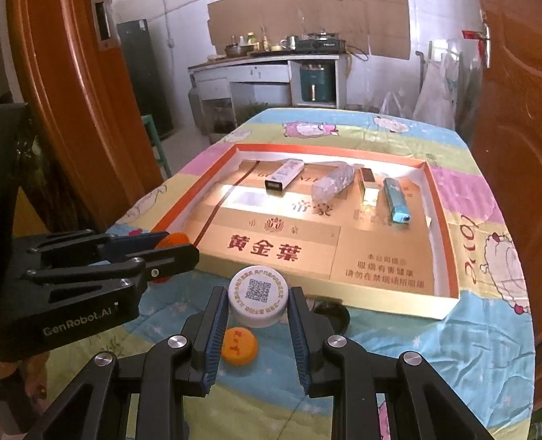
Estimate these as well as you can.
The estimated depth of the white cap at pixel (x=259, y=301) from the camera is 113 mm.
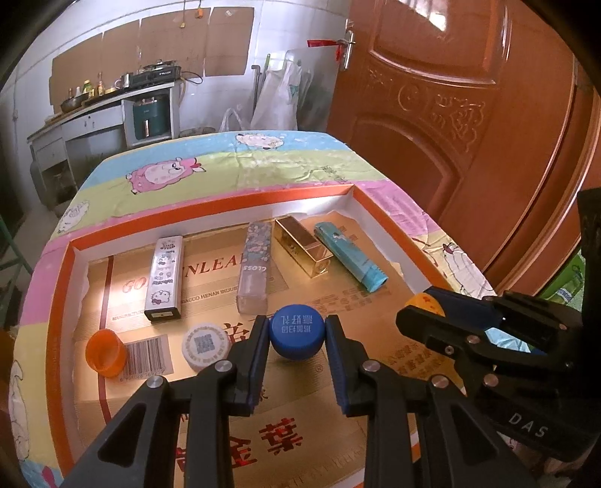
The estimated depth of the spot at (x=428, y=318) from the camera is 108 mm.
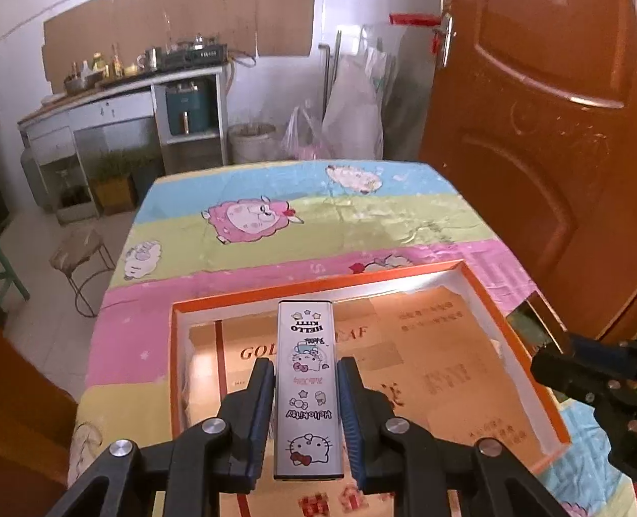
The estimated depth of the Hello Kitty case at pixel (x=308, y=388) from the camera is 110 mm.
